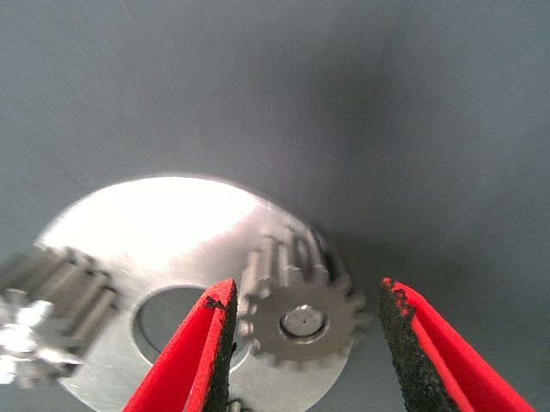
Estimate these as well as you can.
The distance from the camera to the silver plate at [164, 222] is 125 mm.
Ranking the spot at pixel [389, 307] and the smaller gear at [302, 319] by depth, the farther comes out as the smaller gear at [302, 319].
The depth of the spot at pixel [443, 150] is 124 mm.
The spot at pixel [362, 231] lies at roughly 135 mm from the camera.
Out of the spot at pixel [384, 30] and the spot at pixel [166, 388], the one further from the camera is the spot at pixel [384, 30].
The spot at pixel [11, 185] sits 126 mm from the camera.
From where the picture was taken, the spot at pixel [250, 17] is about 107 mm away.
